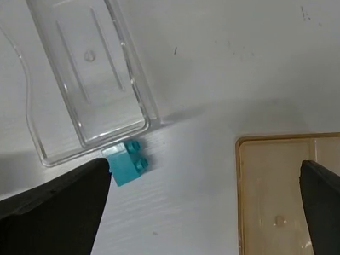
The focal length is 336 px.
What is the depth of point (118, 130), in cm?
29.0
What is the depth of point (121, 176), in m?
0.261
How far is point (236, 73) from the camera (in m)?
0.291
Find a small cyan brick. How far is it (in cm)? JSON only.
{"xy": [128, 164], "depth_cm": 26.1}
